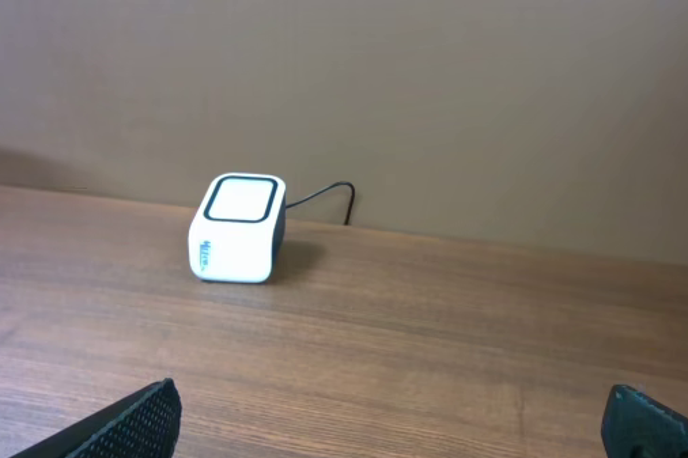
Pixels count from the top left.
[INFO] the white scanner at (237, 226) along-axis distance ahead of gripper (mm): 359
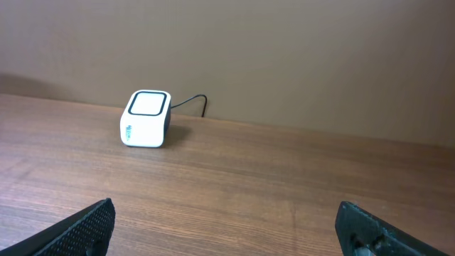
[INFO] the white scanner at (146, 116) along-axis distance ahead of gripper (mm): 363
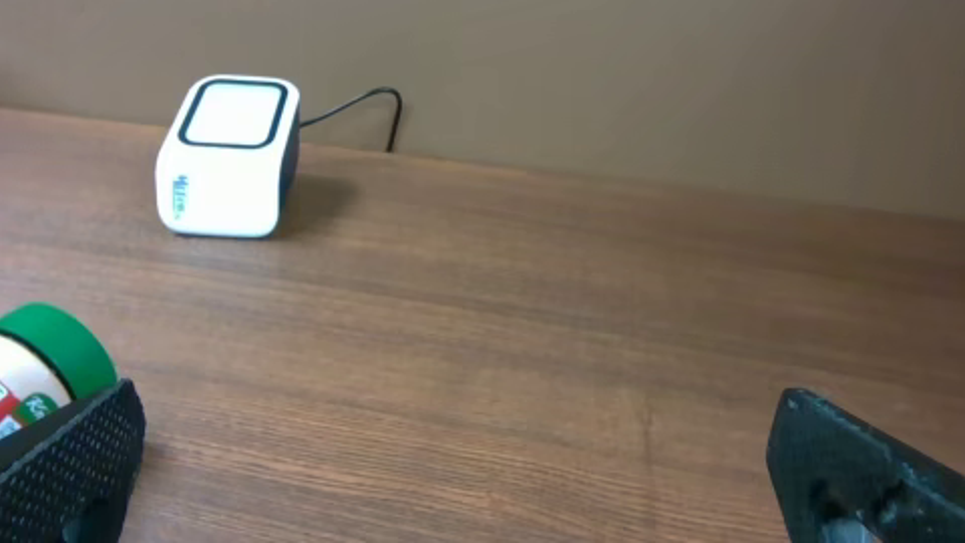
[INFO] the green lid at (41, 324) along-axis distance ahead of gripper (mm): 161
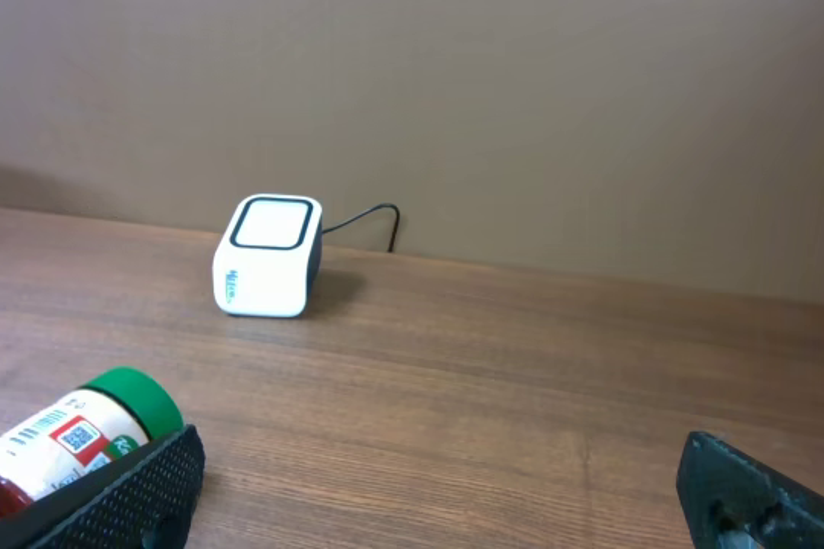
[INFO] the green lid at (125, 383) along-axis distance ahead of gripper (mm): 161
